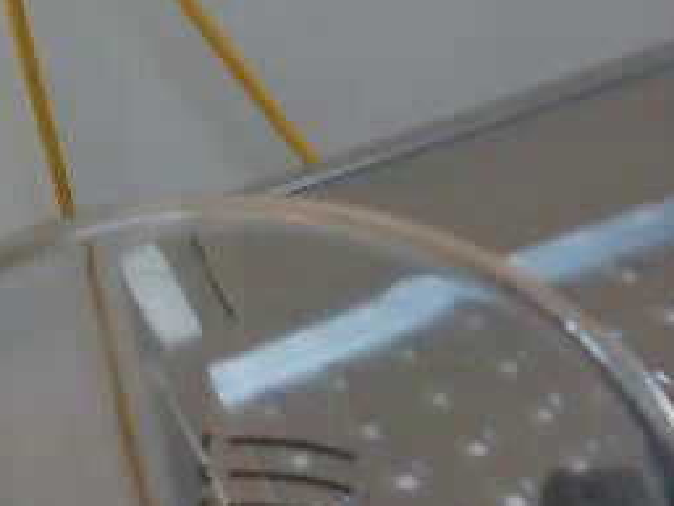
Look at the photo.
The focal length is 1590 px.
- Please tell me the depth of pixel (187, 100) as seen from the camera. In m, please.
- 1.104 meters
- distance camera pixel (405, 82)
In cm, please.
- 117.7 centimeters
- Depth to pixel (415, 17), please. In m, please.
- 1.162 meters
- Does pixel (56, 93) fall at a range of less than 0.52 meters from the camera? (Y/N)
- N
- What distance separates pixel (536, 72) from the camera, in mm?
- 1226 millimeters
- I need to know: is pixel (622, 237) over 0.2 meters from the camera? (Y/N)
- Y
